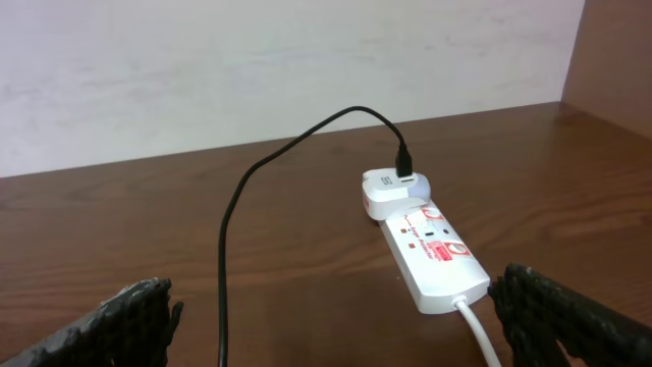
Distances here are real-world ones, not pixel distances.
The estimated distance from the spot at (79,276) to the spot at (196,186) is 19.1 centimetres.
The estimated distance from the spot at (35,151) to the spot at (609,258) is 84.5 centimetres.
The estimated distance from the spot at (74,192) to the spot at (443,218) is 55.6 centimetres.
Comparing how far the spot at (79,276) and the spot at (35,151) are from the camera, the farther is the spot at (35,151).
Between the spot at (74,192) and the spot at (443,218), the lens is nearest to the spot at (443,218).
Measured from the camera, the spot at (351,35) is 56.0 centimetres away.
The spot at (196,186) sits 50.5 centimetres from the camera.
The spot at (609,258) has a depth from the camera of 31.2 centimetres.
